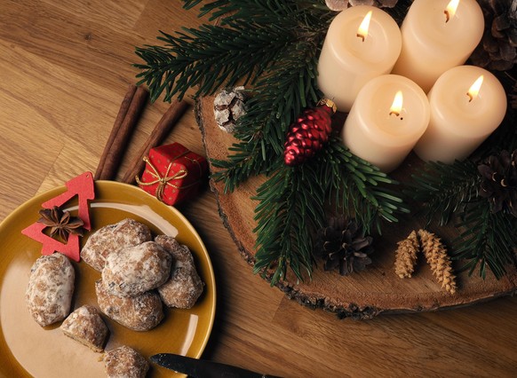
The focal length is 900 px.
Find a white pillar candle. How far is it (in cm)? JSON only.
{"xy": [356, 53], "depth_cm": 63.7}
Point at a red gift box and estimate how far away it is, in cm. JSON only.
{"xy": [173, 173], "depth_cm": 72.0}
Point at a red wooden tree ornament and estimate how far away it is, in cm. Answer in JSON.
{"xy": [60, 200], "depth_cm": 73.6}
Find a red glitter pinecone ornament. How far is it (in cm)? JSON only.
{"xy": [308, 133], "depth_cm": 63.8}
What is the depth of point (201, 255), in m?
0.72
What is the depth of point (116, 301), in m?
0.70
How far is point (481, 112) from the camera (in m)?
0.63
